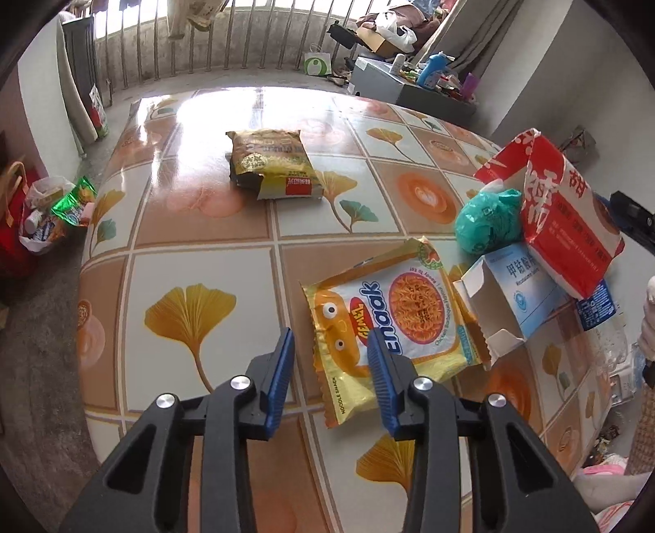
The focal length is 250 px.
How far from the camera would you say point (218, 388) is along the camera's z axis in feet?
0.229

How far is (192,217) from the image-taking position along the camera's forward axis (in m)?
0.148

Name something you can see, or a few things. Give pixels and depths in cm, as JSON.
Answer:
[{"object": "Snaak noodle packet", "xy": [395, 316], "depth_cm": 13.0}, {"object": "glossy tile-patterned desk", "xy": [213, 119], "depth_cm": 21.6}]

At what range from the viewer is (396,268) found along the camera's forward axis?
0.144m

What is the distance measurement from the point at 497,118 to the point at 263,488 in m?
1.502

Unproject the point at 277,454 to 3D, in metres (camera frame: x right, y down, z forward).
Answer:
(-0.023, 0.086, 0.091)

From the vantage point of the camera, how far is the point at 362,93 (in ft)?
3.021

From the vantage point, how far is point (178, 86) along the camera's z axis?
1147mm

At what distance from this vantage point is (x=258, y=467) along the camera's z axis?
8.5cm

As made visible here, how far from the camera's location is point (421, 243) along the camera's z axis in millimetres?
154

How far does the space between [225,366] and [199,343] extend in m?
0.018

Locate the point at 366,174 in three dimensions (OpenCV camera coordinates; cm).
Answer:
(3.5, -8.3, 21.4)

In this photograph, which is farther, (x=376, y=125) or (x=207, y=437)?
(x=376, y=125)

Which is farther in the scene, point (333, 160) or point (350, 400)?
point (333, 160)

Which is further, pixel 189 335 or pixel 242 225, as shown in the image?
pixel 242 225

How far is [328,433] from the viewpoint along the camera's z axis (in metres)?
0.103

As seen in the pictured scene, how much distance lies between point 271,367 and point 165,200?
0.465 feet

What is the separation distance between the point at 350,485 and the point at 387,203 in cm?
19.7
